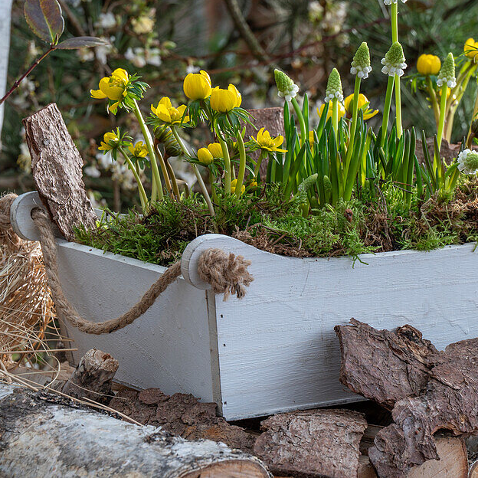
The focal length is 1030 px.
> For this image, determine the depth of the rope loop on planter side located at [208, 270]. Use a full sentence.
Looking through the camera, the rope loop on planter side located at [208, 270] is about 0.668 metres away.
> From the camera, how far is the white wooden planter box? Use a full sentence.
The camera's distance to the white wooden planter box comes out to 0.734 metres.
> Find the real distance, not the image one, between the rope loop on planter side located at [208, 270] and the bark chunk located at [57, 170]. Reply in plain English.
Straight-line distance, the rope loop on planter side located at [208, 270] to the bark chunk located at [57, 170]: 0.209 metres.
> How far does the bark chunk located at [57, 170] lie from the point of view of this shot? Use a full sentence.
The estimated depth of the bark chunk located at [57, 170] from the camera is 0.813 metres.
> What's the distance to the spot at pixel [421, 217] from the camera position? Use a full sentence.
Seen from the camera, the spot at pixel [421, 217] lies at a depth of 0.781 metres.
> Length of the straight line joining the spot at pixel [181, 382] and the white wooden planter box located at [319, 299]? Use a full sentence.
The direct distance between the spot at pixel [181, 382] and the white wooden planter box located at [319, 299] works out to 0.118 metres.
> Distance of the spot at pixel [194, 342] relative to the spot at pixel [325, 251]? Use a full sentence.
The direct distance between the spot at pixel [325, 251] and the spot at pixel [194, 342] works out to 0.112 metres.
